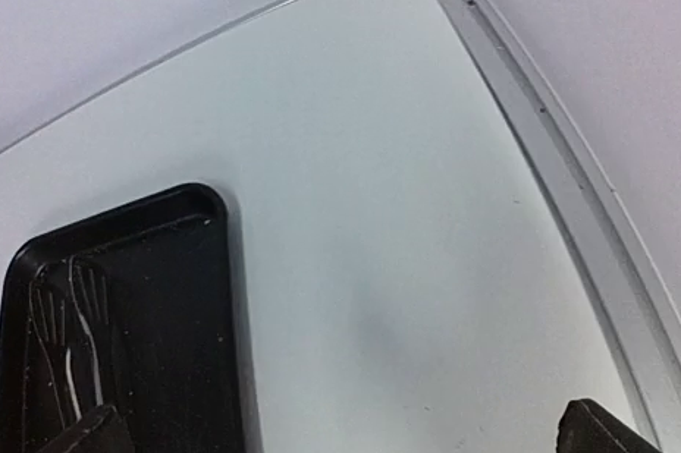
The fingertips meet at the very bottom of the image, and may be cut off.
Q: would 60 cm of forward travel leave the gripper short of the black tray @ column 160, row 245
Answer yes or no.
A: No
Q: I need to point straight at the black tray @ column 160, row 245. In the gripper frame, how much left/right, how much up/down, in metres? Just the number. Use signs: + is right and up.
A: (-0.143, -0.121)
